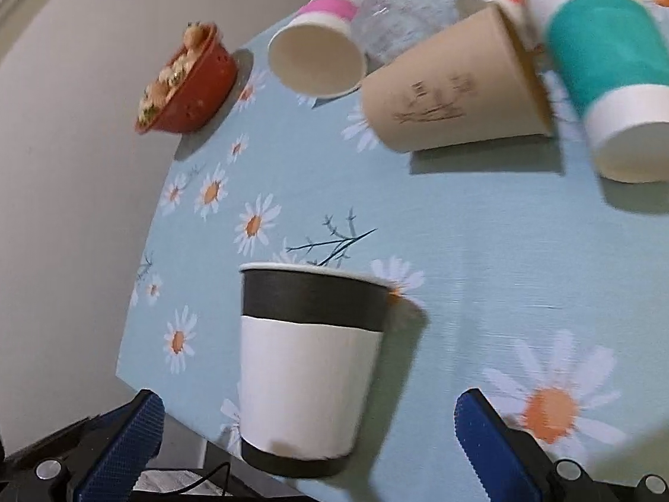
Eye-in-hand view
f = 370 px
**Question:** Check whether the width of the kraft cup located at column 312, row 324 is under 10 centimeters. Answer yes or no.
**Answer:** yes

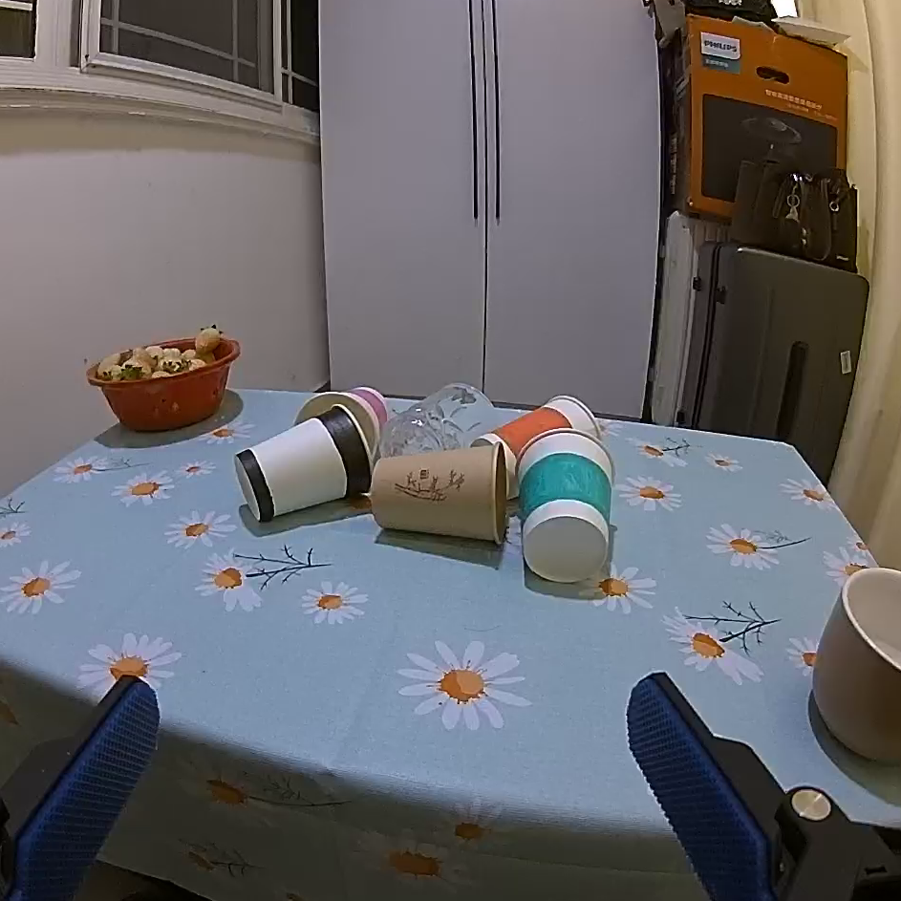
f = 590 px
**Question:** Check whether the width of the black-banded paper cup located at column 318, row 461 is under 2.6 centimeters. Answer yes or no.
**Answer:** no

